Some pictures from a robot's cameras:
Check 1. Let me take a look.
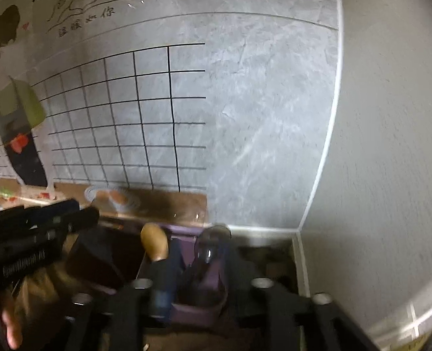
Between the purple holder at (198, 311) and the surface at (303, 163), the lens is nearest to the purple holder at (198, 311).
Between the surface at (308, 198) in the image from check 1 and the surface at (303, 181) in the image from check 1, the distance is 3 cm.
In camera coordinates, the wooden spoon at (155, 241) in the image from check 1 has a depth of 20 cm.
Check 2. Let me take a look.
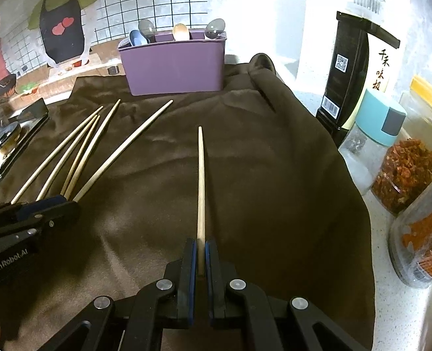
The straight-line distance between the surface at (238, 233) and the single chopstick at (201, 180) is 6 cm.
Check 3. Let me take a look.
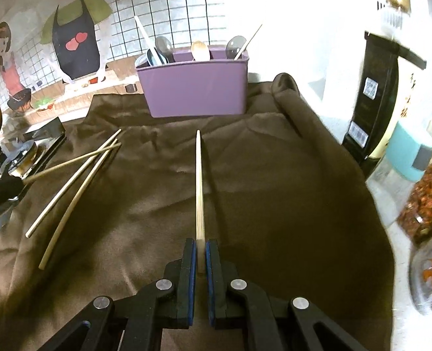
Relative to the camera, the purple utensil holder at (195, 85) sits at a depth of 31 cm.
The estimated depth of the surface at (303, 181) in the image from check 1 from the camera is 25 cm.
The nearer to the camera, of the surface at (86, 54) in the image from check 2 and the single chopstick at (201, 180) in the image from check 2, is the single chopstick at (201, 180) in the image from check 2.
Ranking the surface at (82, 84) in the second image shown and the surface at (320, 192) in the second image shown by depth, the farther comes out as the surface at (82, 84) in the second image shown.
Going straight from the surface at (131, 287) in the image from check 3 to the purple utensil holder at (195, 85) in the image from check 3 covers 30 cm.
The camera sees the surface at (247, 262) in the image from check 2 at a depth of 15 cm.
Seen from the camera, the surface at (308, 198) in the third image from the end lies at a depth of 27 cm.
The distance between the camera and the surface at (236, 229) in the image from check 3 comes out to 18 cm.
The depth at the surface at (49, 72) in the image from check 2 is 41 cm.
